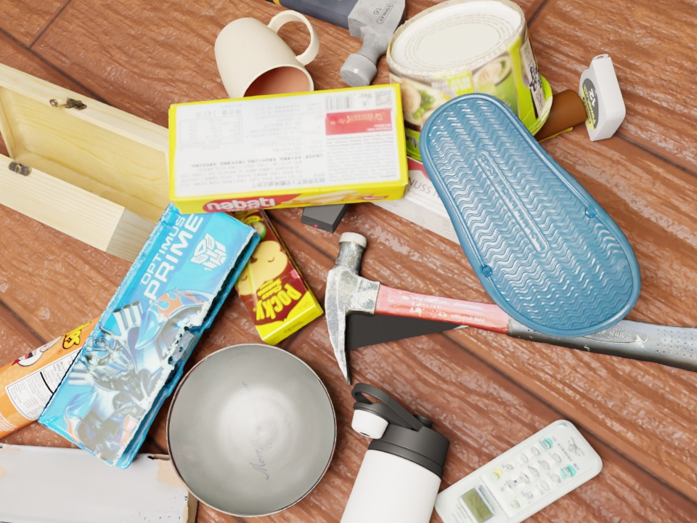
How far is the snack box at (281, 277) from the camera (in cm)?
64.8
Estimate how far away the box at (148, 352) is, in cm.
59.4
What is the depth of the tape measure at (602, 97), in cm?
60.8
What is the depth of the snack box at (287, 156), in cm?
57.6
